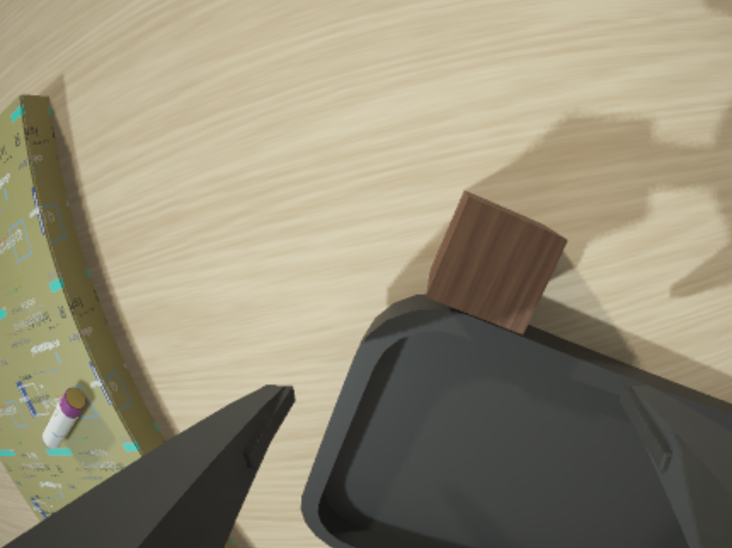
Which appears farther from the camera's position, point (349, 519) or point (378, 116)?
point (349, 519)

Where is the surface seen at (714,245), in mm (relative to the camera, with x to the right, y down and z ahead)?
(120, -9, 117)

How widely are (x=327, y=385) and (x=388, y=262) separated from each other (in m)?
0.051

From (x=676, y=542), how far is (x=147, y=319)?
10.36 inches

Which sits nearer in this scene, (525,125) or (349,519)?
(525,125)

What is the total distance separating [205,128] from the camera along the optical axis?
0.457ft

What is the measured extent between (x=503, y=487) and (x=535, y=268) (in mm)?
99

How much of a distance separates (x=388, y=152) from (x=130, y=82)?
0.347 feet

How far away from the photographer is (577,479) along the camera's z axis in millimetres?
145

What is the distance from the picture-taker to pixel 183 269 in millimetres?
154

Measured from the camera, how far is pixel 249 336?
155 millimetres

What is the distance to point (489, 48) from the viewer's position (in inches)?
4.60

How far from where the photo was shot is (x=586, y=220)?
0.408 ft

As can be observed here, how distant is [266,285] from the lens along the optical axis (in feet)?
0.488

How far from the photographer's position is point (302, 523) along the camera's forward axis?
177 millimetres

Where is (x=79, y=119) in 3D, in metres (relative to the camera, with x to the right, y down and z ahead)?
(-0.123, -0.060, 0.148)
